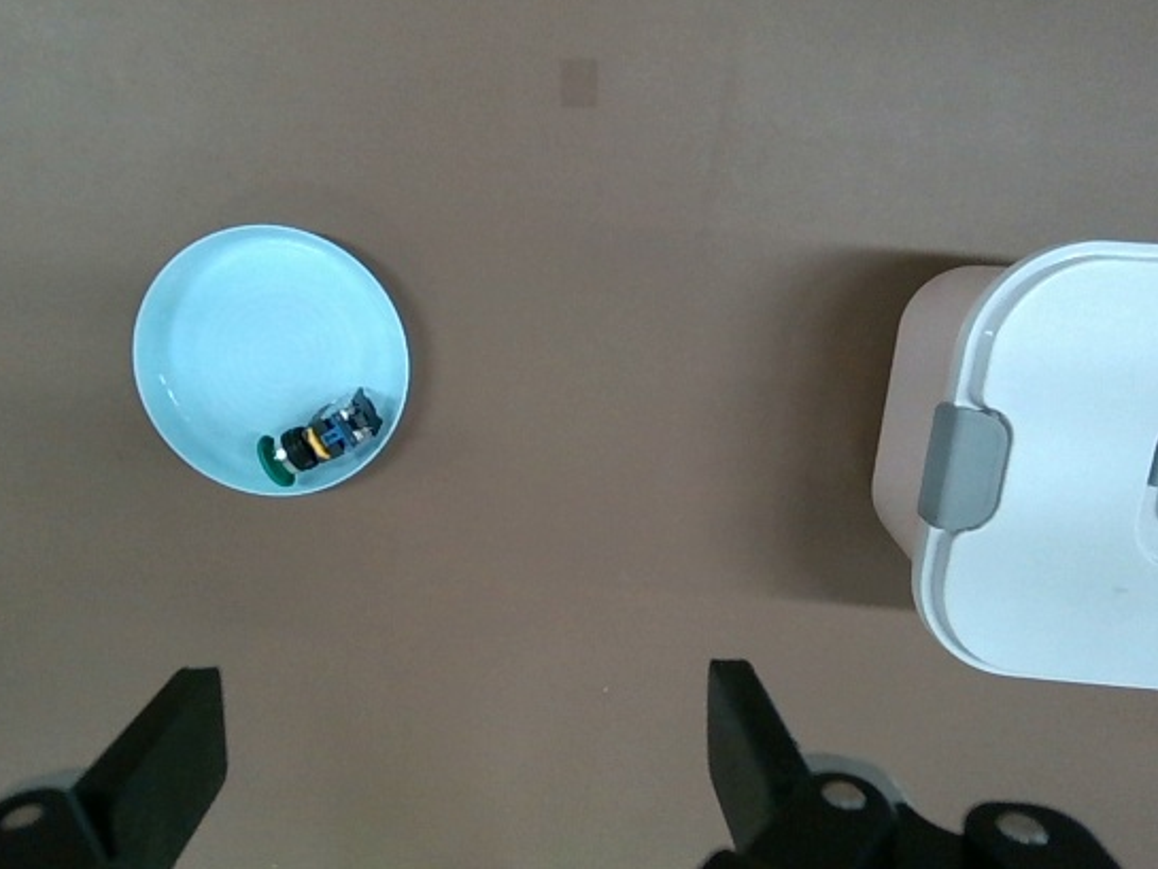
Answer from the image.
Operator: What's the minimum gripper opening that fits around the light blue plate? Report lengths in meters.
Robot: 0.186
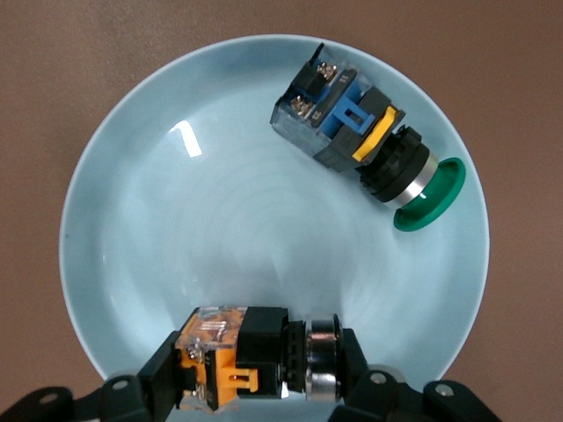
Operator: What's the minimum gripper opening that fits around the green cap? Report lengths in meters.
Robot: 0.012
